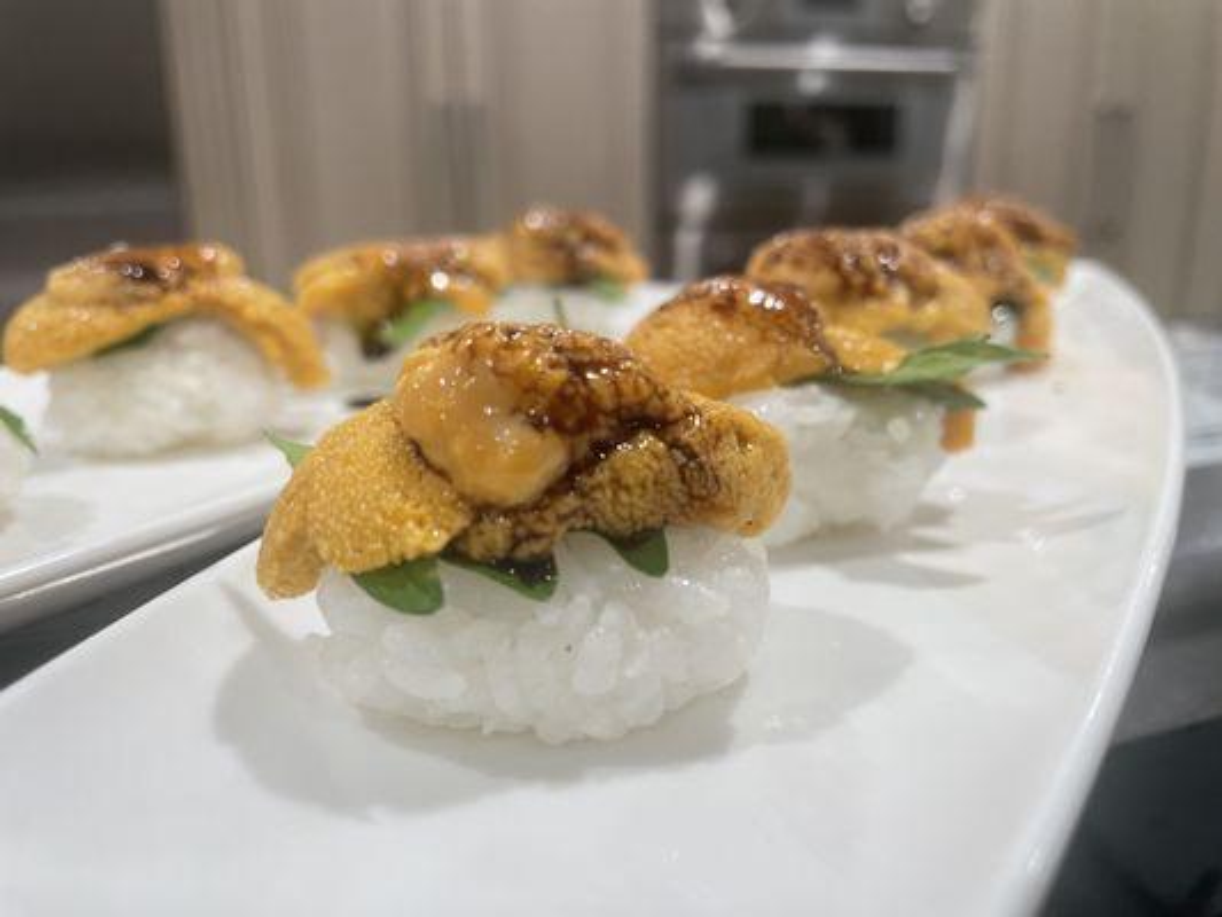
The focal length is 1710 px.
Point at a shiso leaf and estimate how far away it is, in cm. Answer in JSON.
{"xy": [934, 372], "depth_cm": 24.1}
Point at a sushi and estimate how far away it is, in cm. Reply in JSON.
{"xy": [533, 539], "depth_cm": 18.5}
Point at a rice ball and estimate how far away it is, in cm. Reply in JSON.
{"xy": [555, 643], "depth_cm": 18.8}
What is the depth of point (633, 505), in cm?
18.8
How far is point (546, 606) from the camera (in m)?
0.19
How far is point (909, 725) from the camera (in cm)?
18.6
